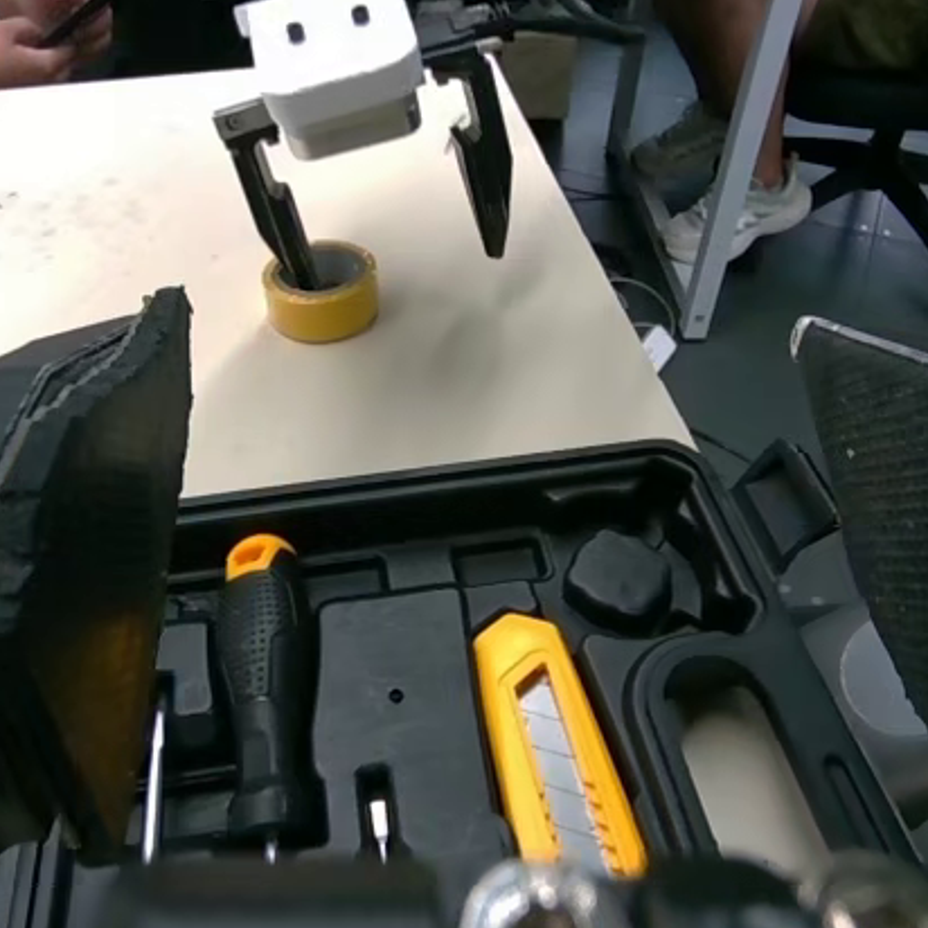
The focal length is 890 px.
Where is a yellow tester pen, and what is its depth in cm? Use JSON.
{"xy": [564, 800], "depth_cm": 21.2}
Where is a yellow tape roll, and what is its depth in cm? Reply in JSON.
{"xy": [334, 314], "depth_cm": 37.4}
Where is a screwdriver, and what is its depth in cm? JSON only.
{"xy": [264, 640], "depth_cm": 23.8}
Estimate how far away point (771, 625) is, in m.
0.240
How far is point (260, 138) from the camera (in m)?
0.338
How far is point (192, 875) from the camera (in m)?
0.051
